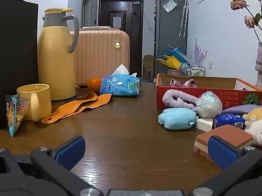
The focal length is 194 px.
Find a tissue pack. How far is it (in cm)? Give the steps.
Position in the image: (121, 85)
Endpoints: (101, 83), (139, 86)
Size in the image = sqrt((139 - 101)^2 + (86 - 83)^2) = 38 px
True size: about 13.3 cm
Depth = focal length * true size / size in the image = 194 * 13.3 / 38 = 67.9 cm
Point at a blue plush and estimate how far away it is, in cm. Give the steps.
Position in the image: (176, 119)
Endpoints: (157, 119), (196, 119)
Size in the image = 196 - 157 = 39 px
True size: about 9.0 cm
Depth = focal length * true size / size in the image = 194 * 9.0 / 39 = 44.8 cm
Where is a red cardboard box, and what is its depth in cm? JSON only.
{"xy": [230, 98], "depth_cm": 52.7}
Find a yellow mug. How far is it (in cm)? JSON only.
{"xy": [34, 102], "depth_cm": 38.8}
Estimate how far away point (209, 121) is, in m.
0.427
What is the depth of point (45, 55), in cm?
56.0
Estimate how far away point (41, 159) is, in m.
0.080
